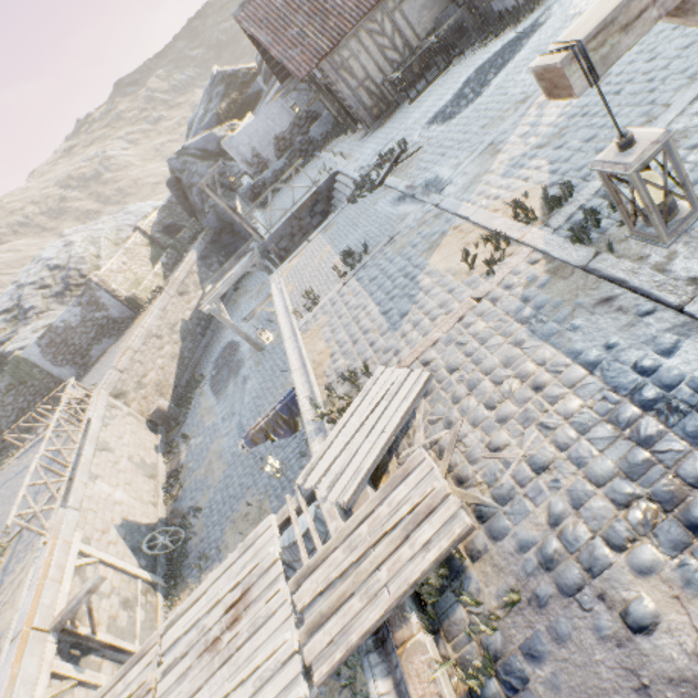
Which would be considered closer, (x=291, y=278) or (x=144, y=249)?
(x=291, y=278)

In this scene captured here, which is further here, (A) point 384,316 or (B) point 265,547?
(A) point 384,316

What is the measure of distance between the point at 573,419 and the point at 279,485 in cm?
1054

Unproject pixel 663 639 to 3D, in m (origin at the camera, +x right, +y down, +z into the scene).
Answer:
(2.01, 1.85, 2.99)

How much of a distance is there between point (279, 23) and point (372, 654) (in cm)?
2020

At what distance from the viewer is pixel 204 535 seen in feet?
48.7

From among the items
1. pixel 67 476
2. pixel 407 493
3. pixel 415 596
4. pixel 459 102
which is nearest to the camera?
pixel 415 596

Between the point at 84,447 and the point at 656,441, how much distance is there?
18.1 m

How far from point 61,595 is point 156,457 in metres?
9.42

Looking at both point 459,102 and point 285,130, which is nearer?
point 459,102

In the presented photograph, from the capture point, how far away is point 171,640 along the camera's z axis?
625 cm

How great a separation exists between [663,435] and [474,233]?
499cm

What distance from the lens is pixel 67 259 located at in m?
37.5

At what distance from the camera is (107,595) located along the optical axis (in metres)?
12.7

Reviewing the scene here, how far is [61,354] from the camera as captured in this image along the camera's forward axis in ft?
96.3

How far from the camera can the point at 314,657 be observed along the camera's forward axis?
456 centimetres

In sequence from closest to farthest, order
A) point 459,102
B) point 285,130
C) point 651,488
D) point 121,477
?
1. point 651,488
2. point 459,102
3. point 121,477
4. point 285,130

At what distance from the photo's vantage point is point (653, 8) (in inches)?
80.8

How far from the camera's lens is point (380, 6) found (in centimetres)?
1702

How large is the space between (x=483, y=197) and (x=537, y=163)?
1.04m

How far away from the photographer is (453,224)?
344 inches

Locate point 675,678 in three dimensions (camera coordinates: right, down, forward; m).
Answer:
(1.98, 2.00, 2.83)

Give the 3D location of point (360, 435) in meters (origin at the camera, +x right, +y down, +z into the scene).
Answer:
(0.17, 1.11, 6.34)
